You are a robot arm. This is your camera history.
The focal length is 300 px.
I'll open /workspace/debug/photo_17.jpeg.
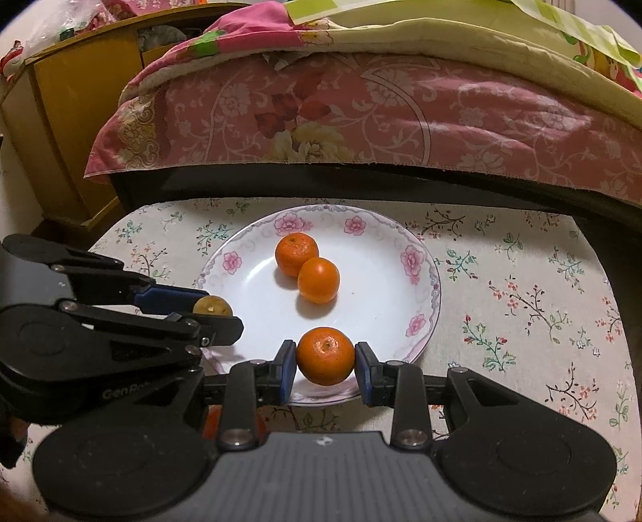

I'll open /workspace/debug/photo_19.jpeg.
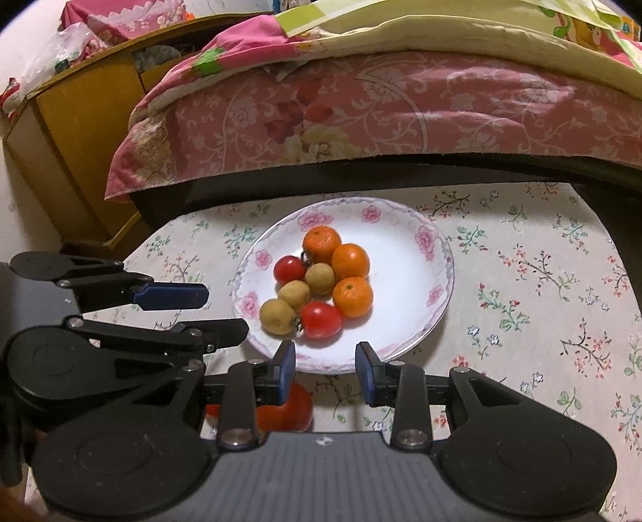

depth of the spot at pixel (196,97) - 31.2 centimetres
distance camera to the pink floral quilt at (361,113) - 26.8 centimetres
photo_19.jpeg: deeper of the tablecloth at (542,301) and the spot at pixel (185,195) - the spot at pixel (185,195)
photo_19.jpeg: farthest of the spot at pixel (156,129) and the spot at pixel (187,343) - the spot at pixel (156,129)
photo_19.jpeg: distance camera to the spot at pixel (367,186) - 32.2 centimetres
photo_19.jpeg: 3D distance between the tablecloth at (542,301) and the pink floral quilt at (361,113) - 24.5 centimetres
